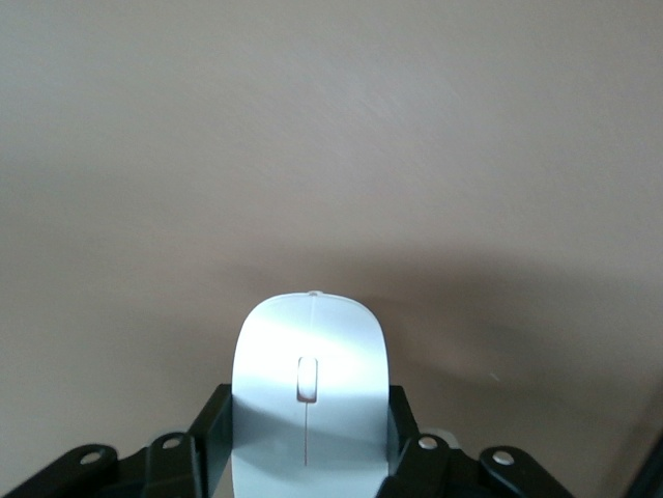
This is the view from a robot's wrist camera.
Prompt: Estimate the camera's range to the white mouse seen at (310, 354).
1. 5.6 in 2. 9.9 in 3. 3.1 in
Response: 1. 5.6 in

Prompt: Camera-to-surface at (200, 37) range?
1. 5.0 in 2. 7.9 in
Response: 2. 7.9 in

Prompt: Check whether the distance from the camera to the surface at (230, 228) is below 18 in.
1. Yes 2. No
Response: 1. Yes

